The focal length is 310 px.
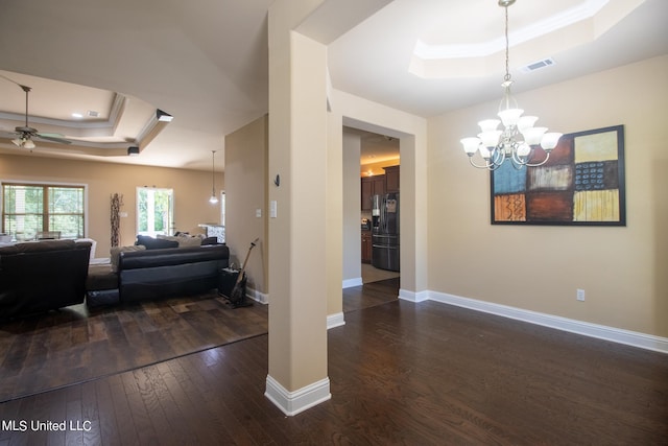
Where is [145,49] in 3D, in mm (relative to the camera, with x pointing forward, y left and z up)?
(2689, 1645, 1513)

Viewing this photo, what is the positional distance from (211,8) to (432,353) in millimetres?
3282

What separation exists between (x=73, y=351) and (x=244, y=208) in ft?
8.94

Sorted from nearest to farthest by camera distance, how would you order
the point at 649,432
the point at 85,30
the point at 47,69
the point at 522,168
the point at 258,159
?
the point at 649,432 < the point at 85,30 < the point at 47,69 < the point at 522,168 < the point at 258,159

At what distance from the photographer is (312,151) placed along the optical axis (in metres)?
2.03

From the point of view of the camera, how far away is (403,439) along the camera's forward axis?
1.73 meters

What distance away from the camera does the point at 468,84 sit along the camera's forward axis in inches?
135

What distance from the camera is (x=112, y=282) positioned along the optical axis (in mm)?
4125

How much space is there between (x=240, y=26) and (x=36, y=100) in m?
4.76

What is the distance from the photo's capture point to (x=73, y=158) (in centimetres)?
771

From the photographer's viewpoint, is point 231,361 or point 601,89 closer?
point 231,361

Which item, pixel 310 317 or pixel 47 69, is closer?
pixel 310 317

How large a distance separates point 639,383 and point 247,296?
174 inches

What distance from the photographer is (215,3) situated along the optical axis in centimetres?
210

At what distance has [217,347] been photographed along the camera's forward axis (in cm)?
295

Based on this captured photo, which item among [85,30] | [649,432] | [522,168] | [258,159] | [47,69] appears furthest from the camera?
[258,159]

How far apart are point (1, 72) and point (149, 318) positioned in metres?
3.55

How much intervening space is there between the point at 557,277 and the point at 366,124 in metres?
2.84

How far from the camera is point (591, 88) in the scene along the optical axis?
3201 mm

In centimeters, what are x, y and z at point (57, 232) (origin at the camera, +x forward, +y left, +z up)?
(748, 670, -23)

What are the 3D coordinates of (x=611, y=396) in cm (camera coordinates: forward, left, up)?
(214, -192, -120)

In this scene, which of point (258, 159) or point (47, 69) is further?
point (258, 159)

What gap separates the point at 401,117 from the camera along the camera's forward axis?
14.1 feet
